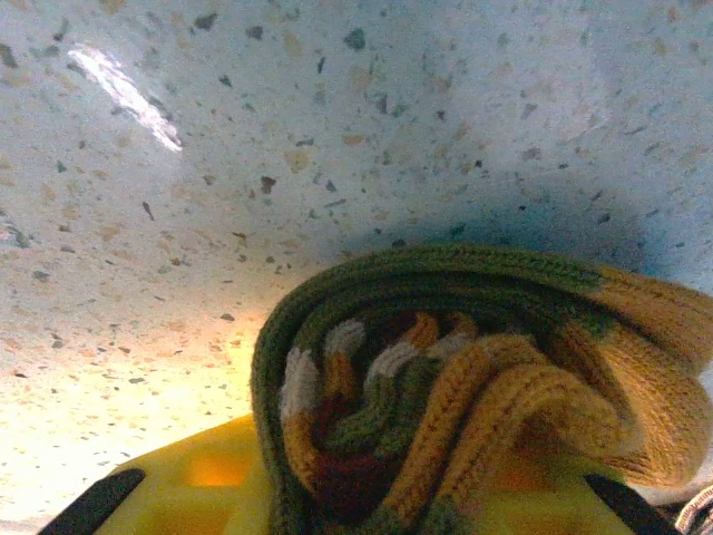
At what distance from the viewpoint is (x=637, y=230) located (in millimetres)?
87

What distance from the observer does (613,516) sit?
0.174ft

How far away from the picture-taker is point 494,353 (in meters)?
0.066

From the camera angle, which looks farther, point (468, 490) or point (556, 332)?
point (556, 332)

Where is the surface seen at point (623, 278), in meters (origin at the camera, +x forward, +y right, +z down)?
(0.072, 0.045, 0.002)

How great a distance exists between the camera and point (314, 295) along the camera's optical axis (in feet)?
0.262

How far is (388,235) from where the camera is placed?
0.082 metres

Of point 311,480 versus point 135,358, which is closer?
point 311,480

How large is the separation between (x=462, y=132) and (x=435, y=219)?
17 mm

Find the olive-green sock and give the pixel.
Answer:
(446, 379)

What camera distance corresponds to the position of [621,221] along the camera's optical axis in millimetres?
85

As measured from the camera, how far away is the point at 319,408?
0.073m

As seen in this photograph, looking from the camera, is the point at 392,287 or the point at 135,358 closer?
the point at 392,287

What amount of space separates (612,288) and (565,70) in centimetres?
3.6

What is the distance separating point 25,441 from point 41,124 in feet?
0.356

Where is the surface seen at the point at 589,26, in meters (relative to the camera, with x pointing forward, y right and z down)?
(0.059, 0.032, -0.033)

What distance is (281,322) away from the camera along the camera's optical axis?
0.080 meters

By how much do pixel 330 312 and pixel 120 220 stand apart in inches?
1.56
